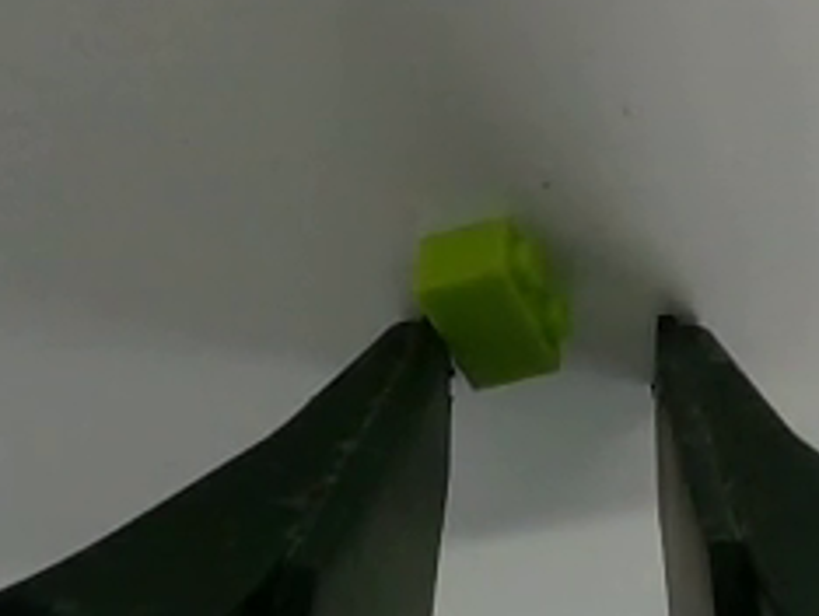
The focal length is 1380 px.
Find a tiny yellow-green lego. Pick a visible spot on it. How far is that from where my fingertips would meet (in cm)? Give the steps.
Where the fingertips would meet: pixel (546, 347), depth ~ 14.9 cm
Tiny yellow-green lego: pixel (491, 288), depth ~ 13.3 cm
Ahead = object depth - fingertip depth = 13.3 - 14.9 = -1.6 cm
Right of the fingertips ~ -0.5 cm
Down from the fingertips ~ -0.8 cm
Straight-line distance = sqrt(ahead**2 + right**2 + down**2) = sqrt((-1.6)**2 + (-0.5)**2 + (-0.8)**2) = 1.9 cm
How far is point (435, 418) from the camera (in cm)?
13.3
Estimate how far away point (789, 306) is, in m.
0.144
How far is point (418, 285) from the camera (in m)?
0.135
